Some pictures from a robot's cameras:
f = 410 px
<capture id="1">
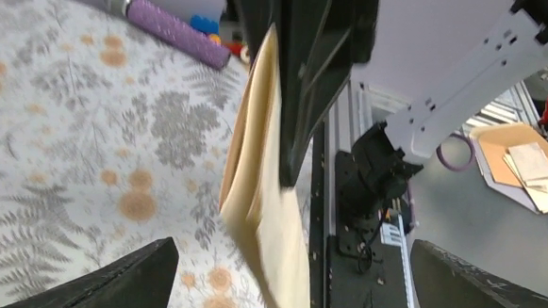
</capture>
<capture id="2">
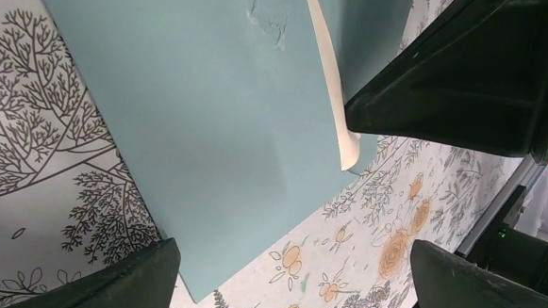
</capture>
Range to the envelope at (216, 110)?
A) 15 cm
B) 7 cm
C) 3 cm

A)

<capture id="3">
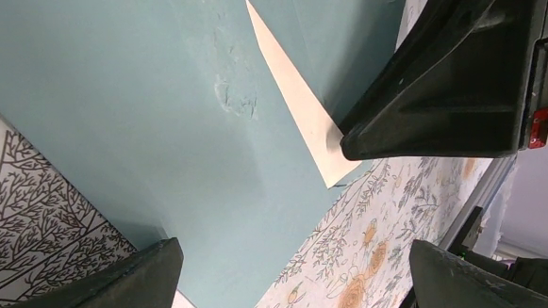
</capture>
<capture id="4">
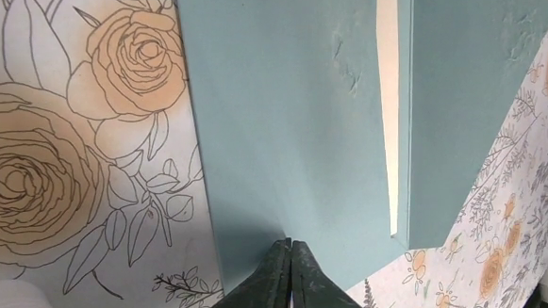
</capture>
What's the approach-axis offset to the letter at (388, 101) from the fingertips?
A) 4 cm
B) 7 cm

B)

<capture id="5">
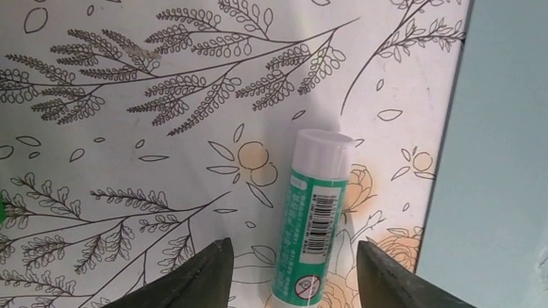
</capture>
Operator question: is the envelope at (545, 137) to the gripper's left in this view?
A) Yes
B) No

B)

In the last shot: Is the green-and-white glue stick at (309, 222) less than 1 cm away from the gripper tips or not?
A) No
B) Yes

A)

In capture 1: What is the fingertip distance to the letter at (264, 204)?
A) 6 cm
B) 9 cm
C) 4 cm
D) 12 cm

C)

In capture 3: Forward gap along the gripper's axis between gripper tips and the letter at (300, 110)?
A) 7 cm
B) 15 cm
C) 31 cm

A)

